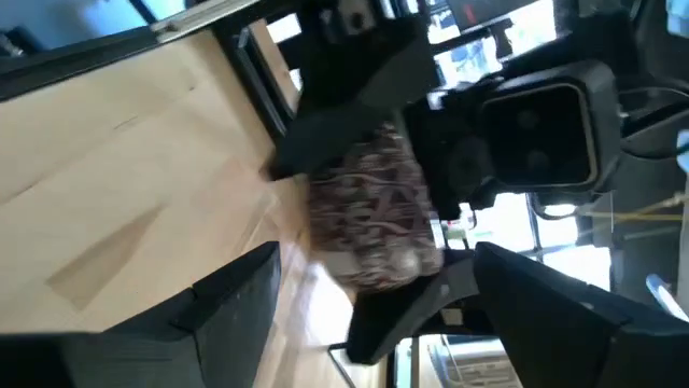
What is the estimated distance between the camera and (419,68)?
12.8 centimetres

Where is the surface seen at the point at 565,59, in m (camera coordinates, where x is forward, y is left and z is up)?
(0.181, -0.113, 0.070)

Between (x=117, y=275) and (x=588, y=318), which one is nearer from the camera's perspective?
(x=588, y=318)

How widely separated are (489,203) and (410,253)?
0.232 ft

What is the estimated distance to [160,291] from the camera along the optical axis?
0.976ft

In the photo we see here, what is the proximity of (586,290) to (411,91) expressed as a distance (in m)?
0.087

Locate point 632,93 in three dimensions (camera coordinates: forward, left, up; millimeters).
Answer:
(179, -147, 53)

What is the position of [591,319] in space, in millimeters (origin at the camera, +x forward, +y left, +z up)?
(62, -43, -23)

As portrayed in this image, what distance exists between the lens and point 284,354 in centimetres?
43.8

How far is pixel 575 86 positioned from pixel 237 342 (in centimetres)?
14.6

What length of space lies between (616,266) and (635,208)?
2.260 ft

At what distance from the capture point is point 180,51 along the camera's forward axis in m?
0.396

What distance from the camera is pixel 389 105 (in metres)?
0.126

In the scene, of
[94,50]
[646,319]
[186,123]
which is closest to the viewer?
[646,319]

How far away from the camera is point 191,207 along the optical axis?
353mm

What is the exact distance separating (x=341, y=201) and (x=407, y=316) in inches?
1.84

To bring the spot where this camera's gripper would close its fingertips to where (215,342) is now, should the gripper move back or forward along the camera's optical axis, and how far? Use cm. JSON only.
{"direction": "back", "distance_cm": 4.6}

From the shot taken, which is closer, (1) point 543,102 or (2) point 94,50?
(1) point 543,102

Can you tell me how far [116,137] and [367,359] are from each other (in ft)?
0.962

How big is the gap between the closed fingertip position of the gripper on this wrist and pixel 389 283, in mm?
18

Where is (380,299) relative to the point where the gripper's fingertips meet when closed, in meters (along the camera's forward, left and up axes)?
(0.017, 0.000, -0.020)

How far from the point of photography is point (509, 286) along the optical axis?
86 millimetres

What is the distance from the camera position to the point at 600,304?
0.215ft

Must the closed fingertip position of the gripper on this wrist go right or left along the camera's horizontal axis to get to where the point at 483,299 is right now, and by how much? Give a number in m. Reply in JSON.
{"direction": "right", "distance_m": 0.028}

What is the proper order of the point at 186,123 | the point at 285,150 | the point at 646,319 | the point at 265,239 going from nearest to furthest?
1. the point at 646,319
2. the point at 285,150
3. the point at 186,123
4. the point at 265,239

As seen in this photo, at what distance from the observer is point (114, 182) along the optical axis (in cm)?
28.3

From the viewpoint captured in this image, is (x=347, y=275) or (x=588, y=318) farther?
(x=347, y=275)
